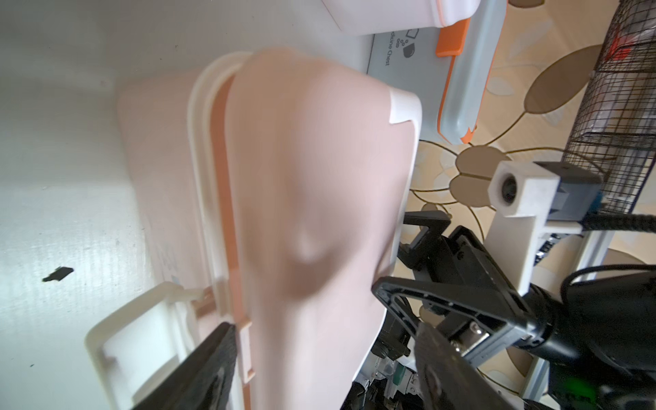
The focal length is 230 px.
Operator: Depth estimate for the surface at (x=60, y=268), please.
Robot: about 5.9in
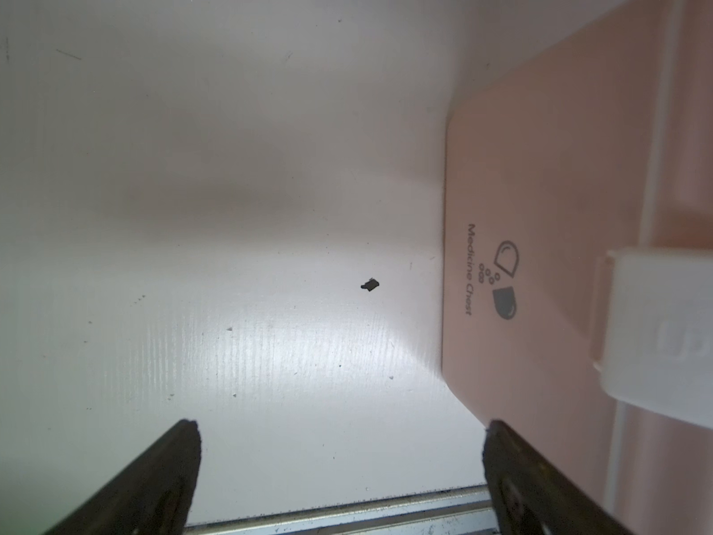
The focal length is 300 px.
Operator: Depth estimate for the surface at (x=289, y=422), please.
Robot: about 8.4in
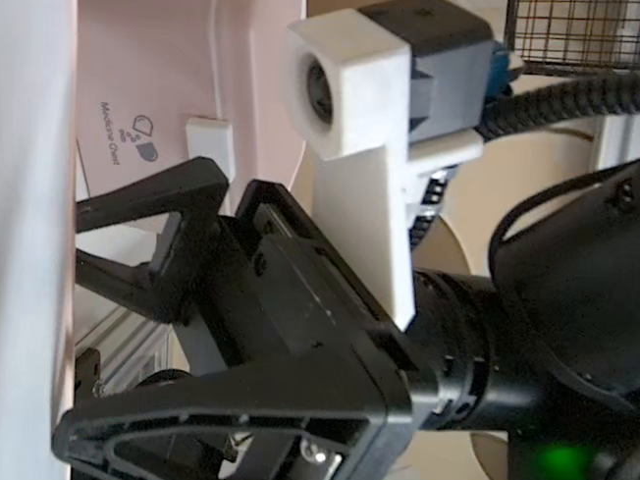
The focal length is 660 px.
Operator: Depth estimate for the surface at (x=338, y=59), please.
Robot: about 7.2in
